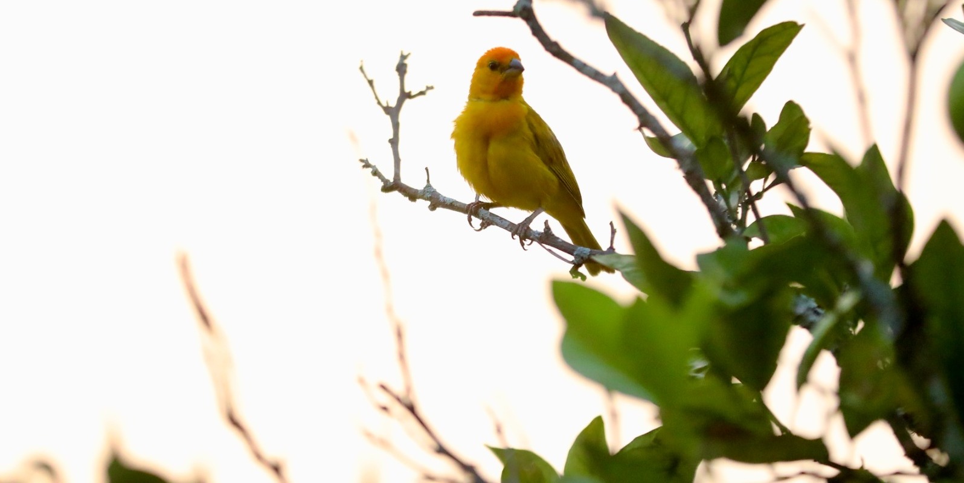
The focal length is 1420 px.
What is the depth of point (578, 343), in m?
0.339
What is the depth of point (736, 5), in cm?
36.1
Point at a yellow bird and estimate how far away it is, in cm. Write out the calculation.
Position in the image: (516, 151)
Opposite edges: (475, 64), (589, 273)
Size in the image = √((589 - 475)² + (273 - 64)²) = 238 px
True size ≈ 12.8 cm
Distance = focal length × true size / size in the image = 1420 × 12.8 / 238 = 76.4 cm
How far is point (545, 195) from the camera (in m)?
0.761
